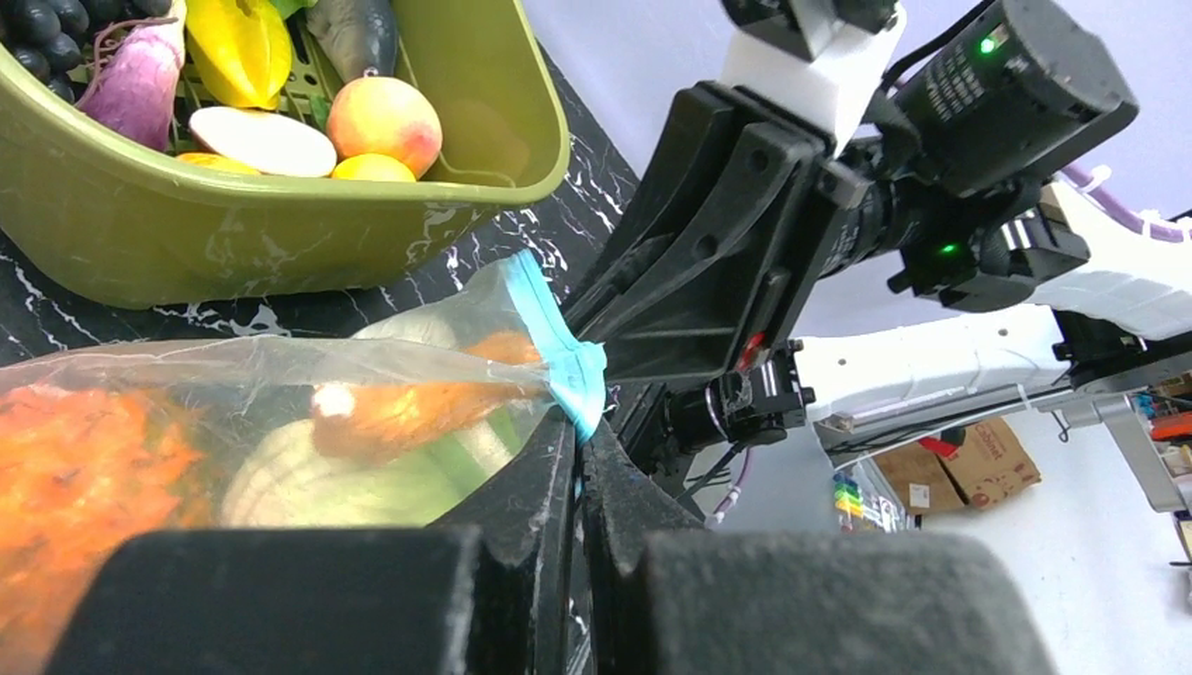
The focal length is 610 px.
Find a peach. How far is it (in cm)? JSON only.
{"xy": [383, 120], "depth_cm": 38.7}
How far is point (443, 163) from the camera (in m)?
0.433
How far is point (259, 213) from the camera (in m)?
0.249
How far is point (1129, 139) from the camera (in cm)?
56.1
